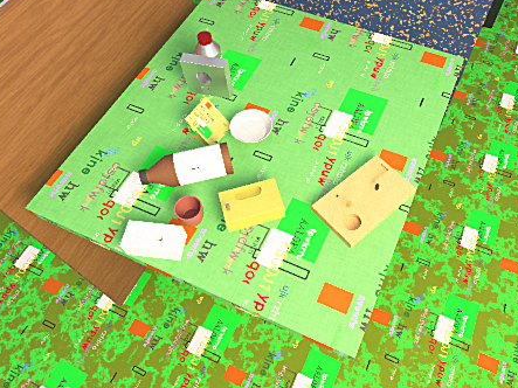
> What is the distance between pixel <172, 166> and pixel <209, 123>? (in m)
~0.144 m.
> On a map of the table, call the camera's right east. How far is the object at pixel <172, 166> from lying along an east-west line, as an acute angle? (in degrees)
~13°.
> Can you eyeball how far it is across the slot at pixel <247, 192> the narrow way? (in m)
~0.023 m.
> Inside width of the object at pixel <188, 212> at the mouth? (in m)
~0.047 m.
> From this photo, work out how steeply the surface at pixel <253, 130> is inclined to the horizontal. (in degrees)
~0°.
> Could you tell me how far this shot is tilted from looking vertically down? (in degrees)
~30°.
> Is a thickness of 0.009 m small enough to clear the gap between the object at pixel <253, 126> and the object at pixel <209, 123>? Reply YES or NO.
YES.
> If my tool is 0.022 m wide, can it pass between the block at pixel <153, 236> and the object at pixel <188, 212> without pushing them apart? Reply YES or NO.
NO.
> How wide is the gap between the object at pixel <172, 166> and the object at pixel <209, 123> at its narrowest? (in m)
~0.033 m.
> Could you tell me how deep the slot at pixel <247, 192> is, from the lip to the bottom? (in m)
~0.009 m.
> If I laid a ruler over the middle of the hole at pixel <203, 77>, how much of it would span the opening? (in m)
~0.033 m.
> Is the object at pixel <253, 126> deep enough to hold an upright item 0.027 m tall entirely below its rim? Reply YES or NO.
NO.
